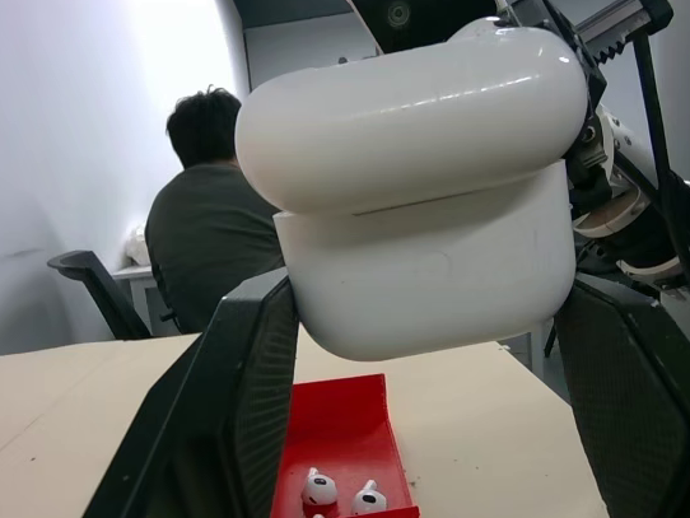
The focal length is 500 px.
From the lens, the earbud located at (321, 489) is about 26.2 centimetres away.
The estimated width of the earbud located at (321, 489) is 1.7 centimetres.
